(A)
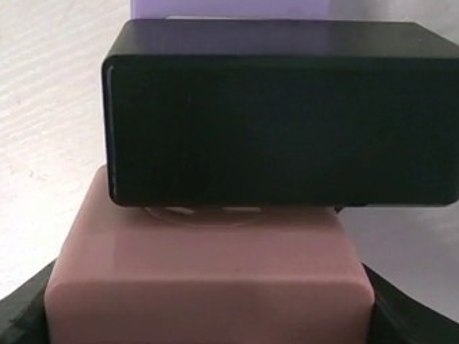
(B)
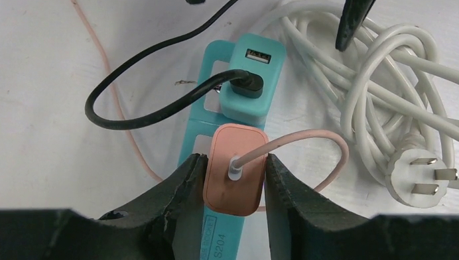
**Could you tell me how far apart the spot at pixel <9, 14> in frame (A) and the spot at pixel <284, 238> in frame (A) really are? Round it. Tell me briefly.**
~8 inches

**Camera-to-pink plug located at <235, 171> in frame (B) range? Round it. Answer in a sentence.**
It's about 5 inches away.

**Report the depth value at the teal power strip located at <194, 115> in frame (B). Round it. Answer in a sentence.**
It's roughly 7 inches from the lens.

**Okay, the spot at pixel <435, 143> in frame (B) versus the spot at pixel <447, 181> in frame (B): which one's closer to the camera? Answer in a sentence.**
I'd say the spot at pixel <447, 181> in frame (B).

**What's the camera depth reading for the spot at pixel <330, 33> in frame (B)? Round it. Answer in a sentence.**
It's about 8 inches away.

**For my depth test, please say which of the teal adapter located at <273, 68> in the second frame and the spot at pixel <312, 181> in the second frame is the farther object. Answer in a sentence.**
The farther one is the spot at pixel <312, 181> in the second frame.

